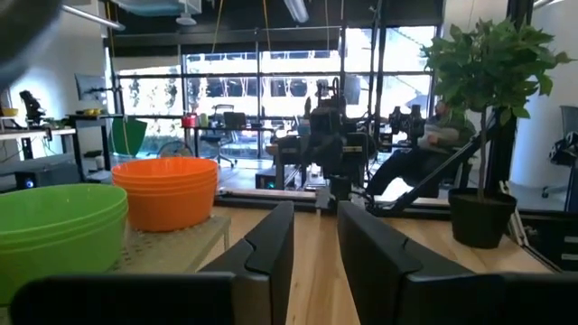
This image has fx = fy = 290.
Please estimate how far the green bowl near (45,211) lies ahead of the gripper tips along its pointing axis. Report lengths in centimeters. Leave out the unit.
14.6
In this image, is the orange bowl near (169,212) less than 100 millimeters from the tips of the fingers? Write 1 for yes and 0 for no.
0
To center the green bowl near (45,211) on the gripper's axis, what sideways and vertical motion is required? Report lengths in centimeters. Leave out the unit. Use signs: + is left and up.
(24.4, -7.9)
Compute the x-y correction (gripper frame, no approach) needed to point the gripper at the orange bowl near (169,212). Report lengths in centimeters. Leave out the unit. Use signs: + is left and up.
(14.0, -9.7)
